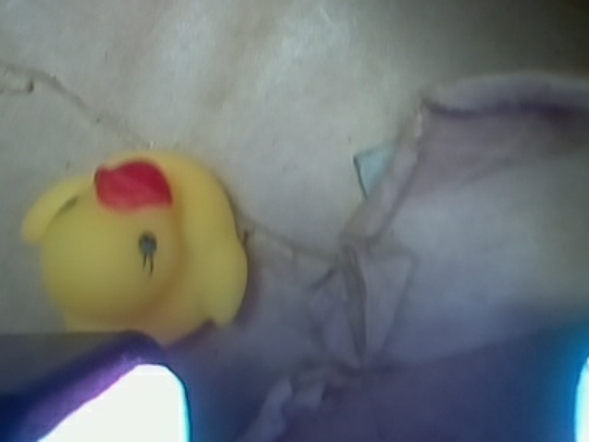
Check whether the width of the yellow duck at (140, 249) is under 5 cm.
Yes.

